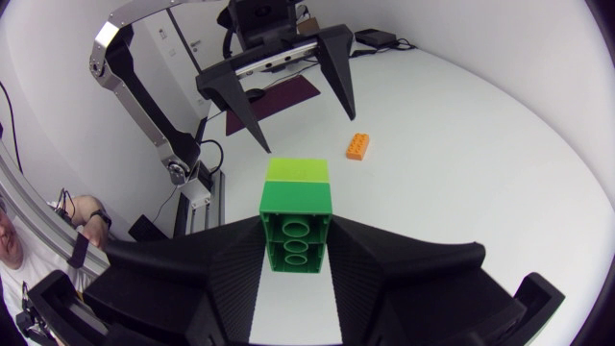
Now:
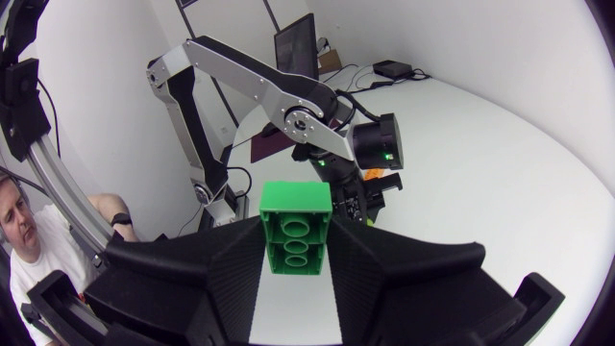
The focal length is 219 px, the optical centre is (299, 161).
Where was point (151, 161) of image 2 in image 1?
[125, 140]
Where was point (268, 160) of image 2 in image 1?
[243, 133]
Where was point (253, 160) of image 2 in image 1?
[228, 133]
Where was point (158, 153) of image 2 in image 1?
[132, 131]
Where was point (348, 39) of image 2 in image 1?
[329, 7]
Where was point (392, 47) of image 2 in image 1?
[376, 16]
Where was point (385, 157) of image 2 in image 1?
moved
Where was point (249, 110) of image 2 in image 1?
hidden
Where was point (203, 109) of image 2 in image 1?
[177, 80]
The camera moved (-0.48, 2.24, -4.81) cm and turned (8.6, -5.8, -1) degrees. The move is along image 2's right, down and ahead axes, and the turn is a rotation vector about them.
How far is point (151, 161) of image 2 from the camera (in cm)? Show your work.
Same point in image 1: (125, 140)
Lens distortion: too large to triangulate
Depth ≈ 150.9 cm
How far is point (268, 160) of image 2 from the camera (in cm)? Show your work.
Same point in image 1: (243, 133)
Lens distortion: small
With the camera's turn undone = (243, 133) rotated by (-8.6, 5.8, 1) degrees = (267, 166)
Shift in y = 166 - 160 = 6 px, too small to triangulate
Depth ≈ 74.3 cm
